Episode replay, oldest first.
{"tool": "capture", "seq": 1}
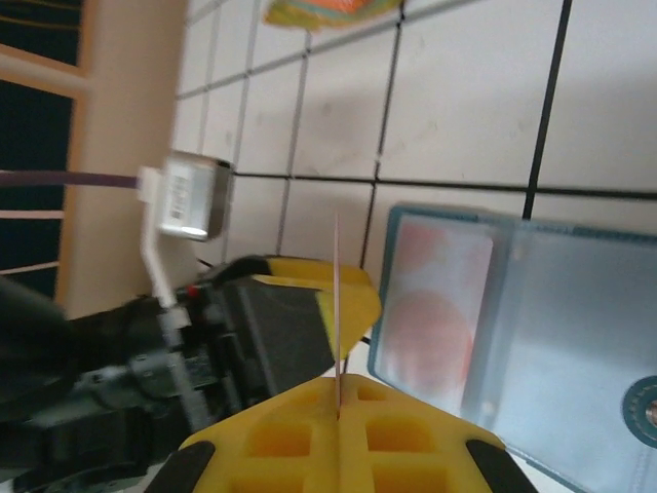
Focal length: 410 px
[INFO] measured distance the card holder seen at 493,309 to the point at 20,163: 61.5 cm
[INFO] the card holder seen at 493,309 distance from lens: 18.6 cm
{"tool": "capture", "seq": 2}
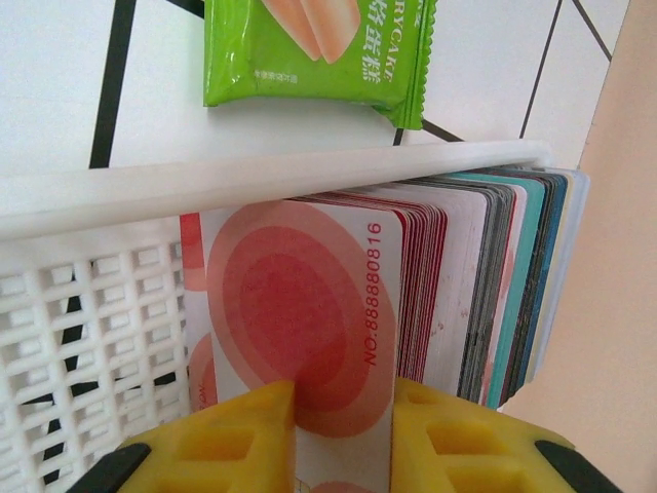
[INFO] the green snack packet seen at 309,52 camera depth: 10.5 cm
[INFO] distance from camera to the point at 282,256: 8.3 cm
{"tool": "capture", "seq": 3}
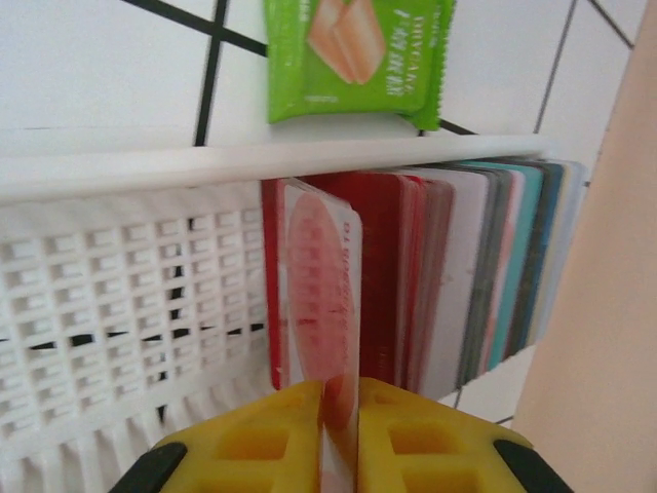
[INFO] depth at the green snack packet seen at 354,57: 13.7 cm
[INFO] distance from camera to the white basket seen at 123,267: 11.9 cm
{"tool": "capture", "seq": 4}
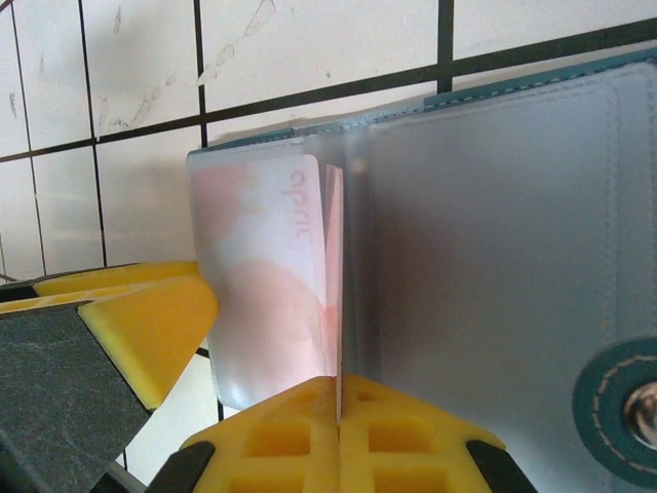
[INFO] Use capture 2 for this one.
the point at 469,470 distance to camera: 5.7 cm
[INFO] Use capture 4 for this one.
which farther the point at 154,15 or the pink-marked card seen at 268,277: the point at 154,15
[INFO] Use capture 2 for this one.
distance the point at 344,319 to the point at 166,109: 6.8 cm
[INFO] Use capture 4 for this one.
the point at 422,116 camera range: 10.5 cm
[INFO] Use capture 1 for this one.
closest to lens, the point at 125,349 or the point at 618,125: the point at 618,125
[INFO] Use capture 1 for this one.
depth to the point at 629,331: 14.7 cm
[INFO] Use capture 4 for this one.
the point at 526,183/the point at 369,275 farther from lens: the point at 369,275
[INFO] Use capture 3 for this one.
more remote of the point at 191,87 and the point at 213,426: the point at 191,87
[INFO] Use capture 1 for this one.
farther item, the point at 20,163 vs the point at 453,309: the point at 20,163
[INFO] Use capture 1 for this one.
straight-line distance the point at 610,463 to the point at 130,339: 21.3 cm
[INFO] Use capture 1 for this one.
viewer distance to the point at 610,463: 15.0 cm
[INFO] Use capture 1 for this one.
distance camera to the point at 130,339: 20.1 cm
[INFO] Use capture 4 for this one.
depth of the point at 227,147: 14.8 cm
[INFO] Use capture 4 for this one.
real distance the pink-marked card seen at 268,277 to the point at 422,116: 6.6 cm
